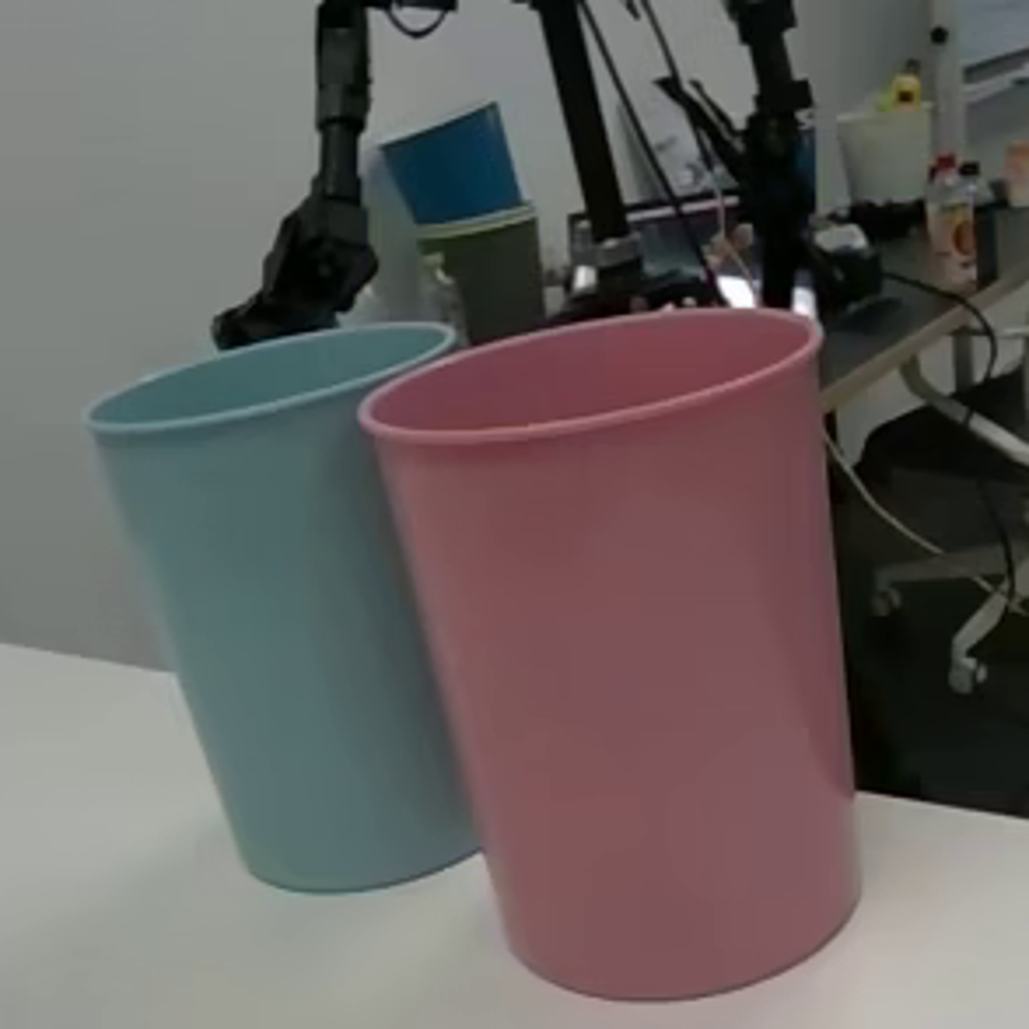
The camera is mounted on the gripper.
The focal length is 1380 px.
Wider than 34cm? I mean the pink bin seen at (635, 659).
Nope.
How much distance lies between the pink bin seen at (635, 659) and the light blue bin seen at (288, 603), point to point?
Roughly 17.9cm.
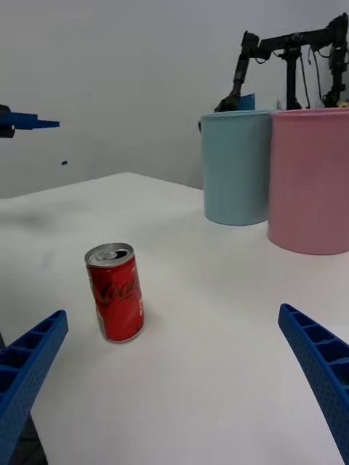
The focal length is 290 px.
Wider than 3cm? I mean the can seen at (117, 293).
Yep.
